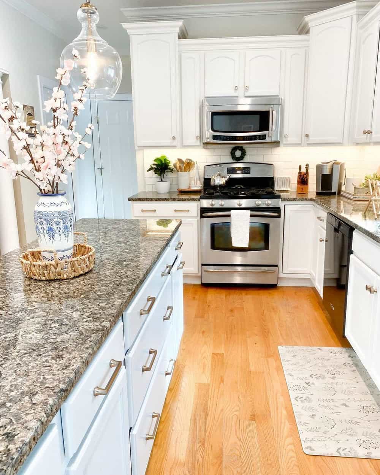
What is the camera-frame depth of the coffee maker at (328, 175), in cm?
376.8
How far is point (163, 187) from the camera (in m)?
4.14
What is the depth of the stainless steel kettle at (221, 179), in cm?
402.0
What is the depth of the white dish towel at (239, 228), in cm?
365.8
